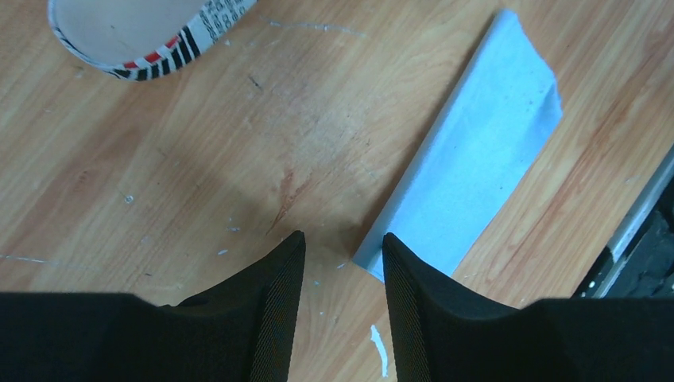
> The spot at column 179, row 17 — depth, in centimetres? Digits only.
8.0
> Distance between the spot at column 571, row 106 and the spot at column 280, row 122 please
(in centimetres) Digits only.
17.1
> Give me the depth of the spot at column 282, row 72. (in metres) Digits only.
0.138
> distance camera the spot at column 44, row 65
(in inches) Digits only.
4.4
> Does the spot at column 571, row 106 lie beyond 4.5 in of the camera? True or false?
true
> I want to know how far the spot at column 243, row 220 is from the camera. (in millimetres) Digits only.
143
